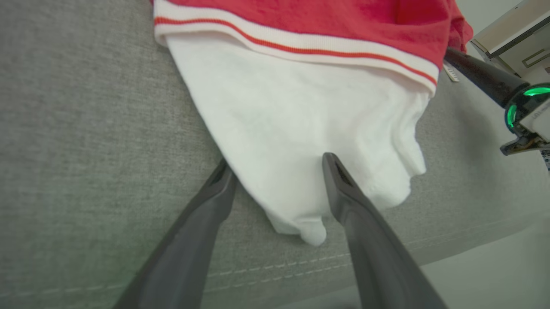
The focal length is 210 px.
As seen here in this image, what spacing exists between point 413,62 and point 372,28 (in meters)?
0.036

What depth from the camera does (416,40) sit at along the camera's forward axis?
13.6 centimetres

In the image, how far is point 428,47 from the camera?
135 millimetres

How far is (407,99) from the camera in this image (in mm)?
137

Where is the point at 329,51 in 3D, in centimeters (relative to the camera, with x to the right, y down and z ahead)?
(3.3, -5.9, 12.7)

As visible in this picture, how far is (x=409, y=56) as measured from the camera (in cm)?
13.3

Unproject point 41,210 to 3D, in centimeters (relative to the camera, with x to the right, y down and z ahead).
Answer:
(-7.4, 2.0, 6.2)

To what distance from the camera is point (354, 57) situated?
0.129m

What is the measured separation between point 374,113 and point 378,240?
0.280ft

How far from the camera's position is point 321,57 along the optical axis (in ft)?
0.413

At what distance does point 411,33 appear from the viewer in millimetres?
136

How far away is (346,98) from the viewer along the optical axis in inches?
4.91

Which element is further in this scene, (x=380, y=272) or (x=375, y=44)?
(x=375, y=44)

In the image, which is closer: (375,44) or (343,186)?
(343,186)

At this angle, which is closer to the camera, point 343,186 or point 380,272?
point 380,272

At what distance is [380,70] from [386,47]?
1.4 cm

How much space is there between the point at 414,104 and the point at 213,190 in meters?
0.136

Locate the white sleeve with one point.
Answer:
(300, 128)
